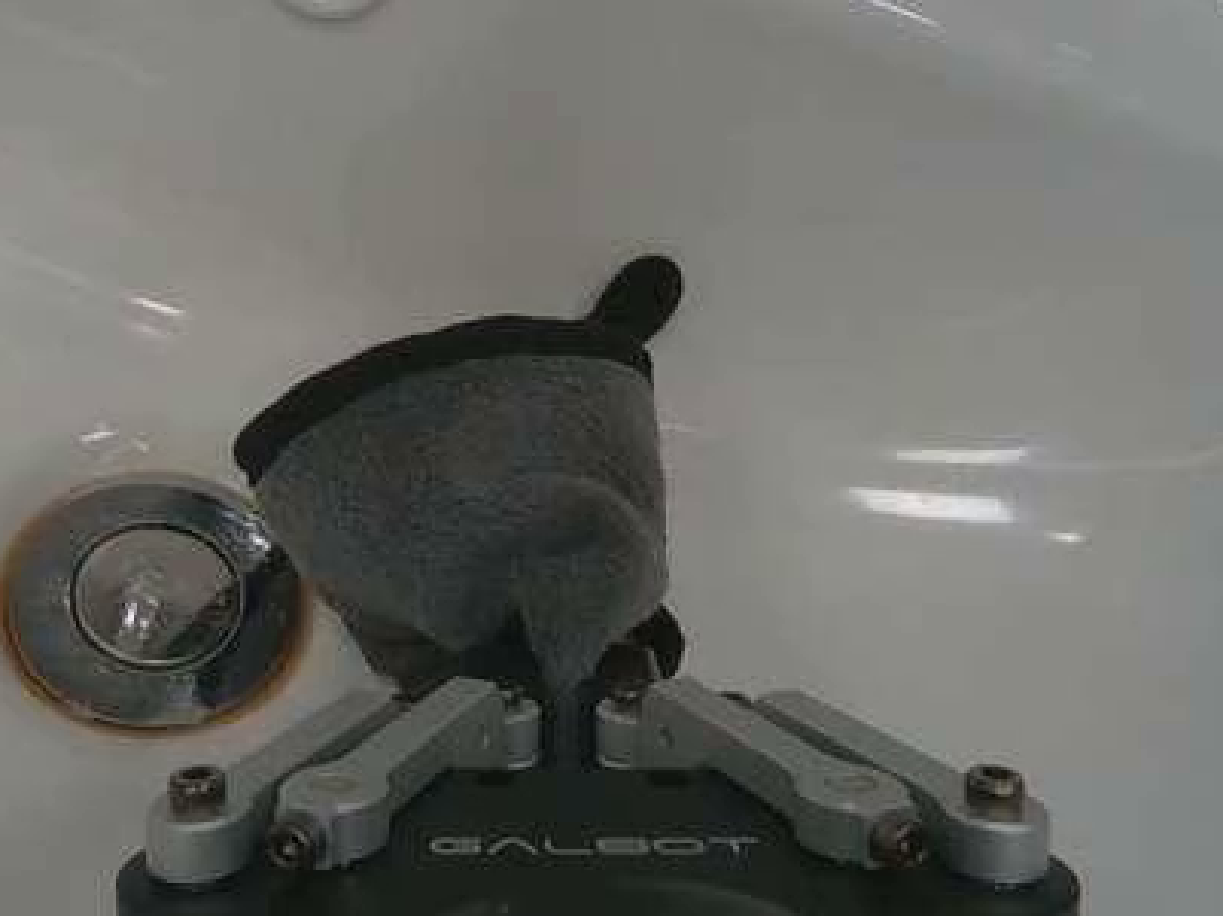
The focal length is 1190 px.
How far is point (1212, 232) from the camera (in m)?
0.240
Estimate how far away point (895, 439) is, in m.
0.253
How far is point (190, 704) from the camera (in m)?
0.229
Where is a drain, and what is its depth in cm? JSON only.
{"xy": [153, 604], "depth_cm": 23.7}
